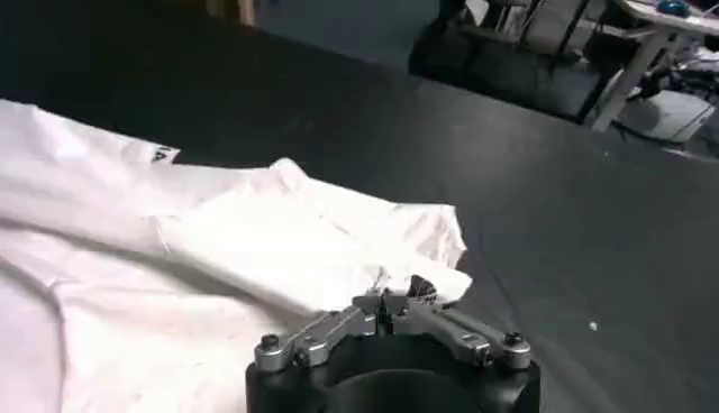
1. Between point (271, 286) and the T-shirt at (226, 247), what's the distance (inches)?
1.8 in.
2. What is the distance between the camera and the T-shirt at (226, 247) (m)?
0.243 m.
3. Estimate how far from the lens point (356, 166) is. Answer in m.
0.370 m.
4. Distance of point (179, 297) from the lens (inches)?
8.9 in.
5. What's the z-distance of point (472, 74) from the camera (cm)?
141.5 cm.
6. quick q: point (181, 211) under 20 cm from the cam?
Nope.
